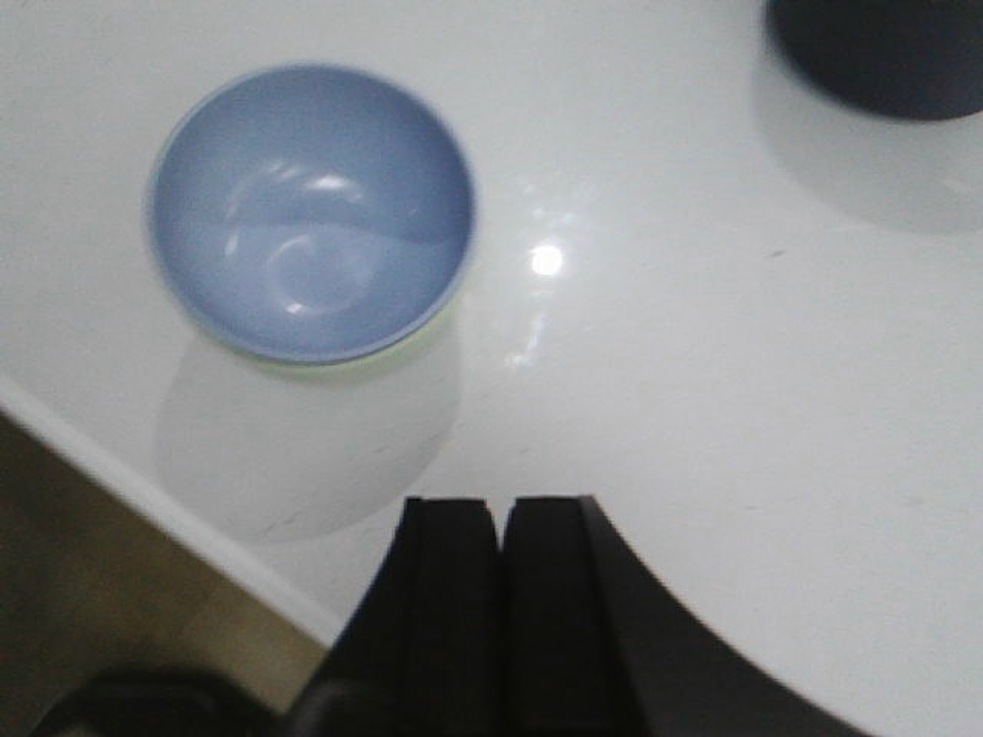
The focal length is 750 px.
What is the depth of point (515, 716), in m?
0.075
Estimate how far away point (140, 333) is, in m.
0.372
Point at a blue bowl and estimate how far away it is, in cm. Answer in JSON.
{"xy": [312, 206], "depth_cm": 37.1}
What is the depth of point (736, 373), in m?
0.366
